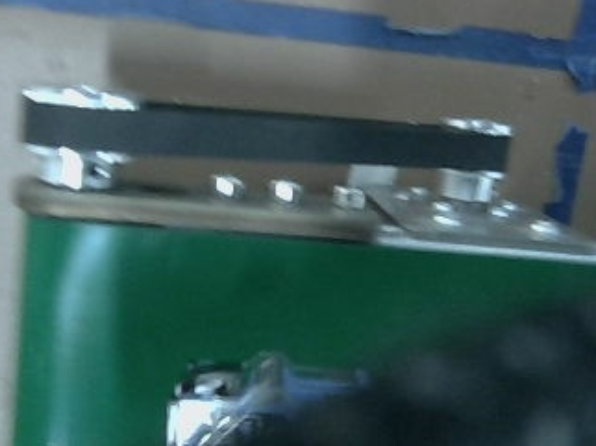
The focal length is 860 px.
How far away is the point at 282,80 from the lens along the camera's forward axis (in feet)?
0.831

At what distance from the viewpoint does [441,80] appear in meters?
0.258

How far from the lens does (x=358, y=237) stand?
202 mm

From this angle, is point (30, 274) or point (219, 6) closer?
point (30, 274)

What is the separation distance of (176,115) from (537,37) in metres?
0.120

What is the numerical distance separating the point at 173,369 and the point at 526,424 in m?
0.085

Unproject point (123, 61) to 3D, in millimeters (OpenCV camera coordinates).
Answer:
(-50, -46, 247)

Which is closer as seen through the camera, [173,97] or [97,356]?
[97,356]

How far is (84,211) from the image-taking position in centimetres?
19.3

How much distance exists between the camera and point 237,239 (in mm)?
199

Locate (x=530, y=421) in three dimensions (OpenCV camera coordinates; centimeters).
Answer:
(4.4, 3.7, 16.0)

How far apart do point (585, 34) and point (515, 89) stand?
0.027 meters

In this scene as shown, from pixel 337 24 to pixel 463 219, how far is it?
0.074m

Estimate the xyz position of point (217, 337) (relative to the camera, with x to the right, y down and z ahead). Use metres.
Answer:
(-0.019, 0.027, 0.203)

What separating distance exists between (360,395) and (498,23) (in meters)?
0.143

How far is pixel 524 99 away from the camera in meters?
0.262

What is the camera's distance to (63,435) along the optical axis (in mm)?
203

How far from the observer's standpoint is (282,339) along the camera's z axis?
20.6 cm

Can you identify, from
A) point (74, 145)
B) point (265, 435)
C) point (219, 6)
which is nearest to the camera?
point (265, 435)

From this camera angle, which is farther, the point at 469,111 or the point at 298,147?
the point at 469,111

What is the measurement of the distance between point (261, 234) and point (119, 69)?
80 millimetres

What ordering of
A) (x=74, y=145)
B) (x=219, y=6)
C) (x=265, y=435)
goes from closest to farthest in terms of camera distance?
(x=265, y=435)
(x=74, y=145)
(x=219, y=6)

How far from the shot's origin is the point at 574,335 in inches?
6.88
